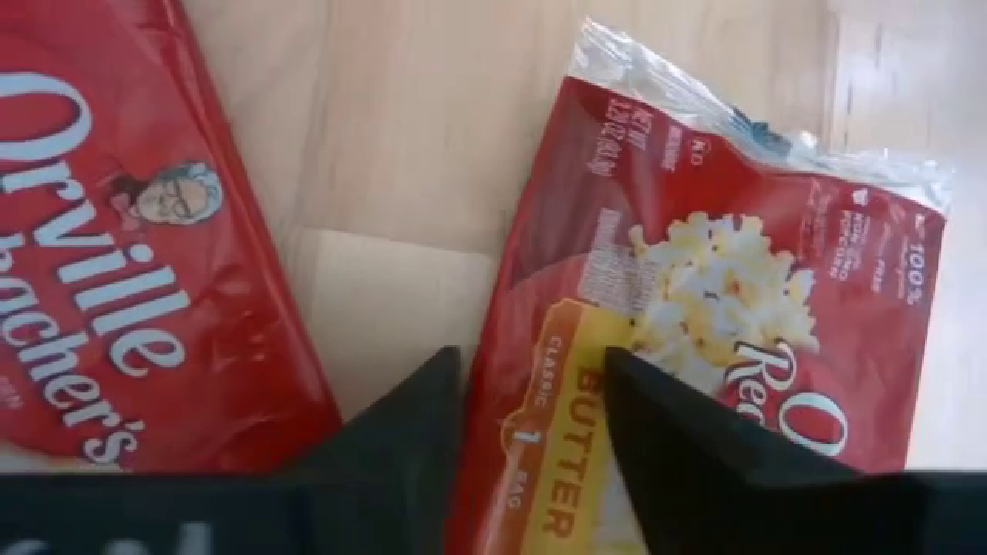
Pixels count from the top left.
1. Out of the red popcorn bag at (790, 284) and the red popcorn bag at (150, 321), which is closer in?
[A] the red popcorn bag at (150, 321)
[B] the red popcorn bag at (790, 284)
A
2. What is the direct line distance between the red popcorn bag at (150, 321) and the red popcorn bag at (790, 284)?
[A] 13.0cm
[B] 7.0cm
A
